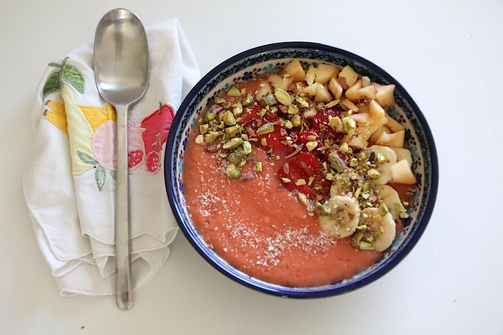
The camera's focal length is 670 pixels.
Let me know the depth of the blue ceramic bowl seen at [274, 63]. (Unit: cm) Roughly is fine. About 44 centimetres.
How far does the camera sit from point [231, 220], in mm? About 415 millimetres.
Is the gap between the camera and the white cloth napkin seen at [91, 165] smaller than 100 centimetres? Yep.
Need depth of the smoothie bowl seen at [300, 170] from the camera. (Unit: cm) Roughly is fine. About 42 centimetres.
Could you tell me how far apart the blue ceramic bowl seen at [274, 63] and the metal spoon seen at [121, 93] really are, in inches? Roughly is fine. About 4 inches.
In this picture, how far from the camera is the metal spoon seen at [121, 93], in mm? About 452 millimetres.
